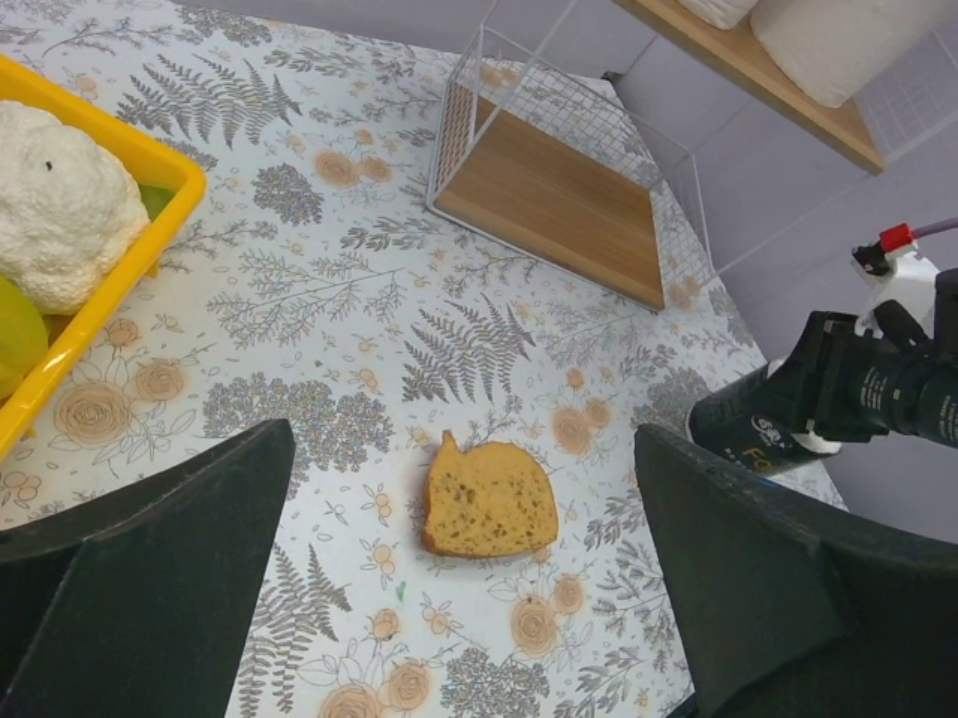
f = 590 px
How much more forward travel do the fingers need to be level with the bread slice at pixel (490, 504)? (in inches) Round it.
4
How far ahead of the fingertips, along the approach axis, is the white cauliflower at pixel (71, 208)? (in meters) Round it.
0.17
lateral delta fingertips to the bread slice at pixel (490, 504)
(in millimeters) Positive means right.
17
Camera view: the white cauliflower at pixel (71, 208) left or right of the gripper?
left
